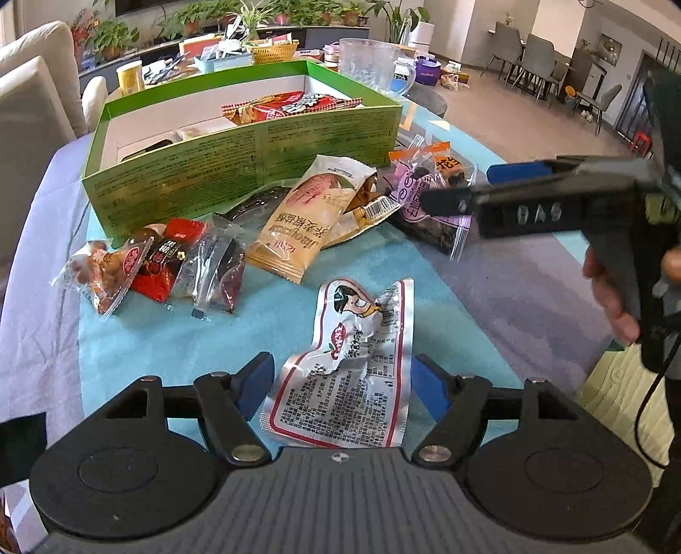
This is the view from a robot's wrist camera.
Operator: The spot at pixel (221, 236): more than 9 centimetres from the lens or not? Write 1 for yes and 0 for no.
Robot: 1
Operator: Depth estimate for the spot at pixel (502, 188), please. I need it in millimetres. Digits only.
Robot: 129
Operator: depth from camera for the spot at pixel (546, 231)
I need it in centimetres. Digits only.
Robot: 11.8
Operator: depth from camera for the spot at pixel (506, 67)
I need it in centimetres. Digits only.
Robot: 326.6
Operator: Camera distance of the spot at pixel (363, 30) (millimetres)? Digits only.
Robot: 2192
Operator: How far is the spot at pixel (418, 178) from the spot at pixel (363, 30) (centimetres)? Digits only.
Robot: 298.1
